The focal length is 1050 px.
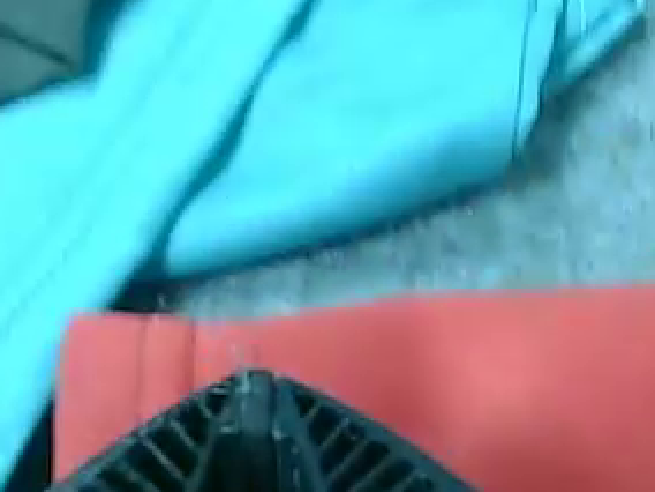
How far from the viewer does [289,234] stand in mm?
173

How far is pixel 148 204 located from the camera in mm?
172

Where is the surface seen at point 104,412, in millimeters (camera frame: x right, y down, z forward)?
(-31, 23, 149)

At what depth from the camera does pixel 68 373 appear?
152 millimetres

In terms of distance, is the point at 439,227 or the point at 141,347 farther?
the point at 439,227

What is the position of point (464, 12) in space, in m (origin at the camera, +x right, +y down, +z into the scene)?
(0.024, -0.041, 0.183)

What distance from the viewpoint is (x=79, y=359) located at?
0.501 ft

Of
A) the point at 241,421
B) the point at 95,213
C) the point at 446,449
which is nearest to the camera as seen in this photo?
the point at 241,421

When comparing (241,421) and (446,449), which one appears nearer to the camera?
(241,421)

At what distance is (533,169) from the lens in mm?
189

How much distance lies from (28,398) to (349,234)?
0.192ft

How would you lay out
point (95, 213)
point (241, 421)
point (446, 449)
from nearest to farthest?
1. point (241, 421)
2. point (446, 449)
3. point (95, 213)

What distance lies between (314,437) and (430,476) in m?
0.02

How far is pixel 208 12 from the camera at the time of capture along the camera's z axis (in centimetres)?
19.3

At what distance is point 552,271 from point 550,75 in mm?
35

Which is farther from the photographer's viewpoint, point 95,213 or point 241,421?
point 95,213

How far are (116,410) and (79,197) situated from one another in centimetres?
4.2

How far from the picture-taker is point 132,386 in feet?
0.49

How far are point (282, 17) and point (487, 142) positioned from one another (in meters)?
0.05

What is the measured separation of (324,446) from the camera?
11.3cm

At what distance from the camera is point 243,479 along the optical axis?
0.384ft

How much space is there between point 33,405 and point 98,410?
10mm

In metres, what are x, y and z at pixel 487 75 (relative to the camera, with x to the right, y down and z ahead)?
(0.026, -0.028, 0.172)
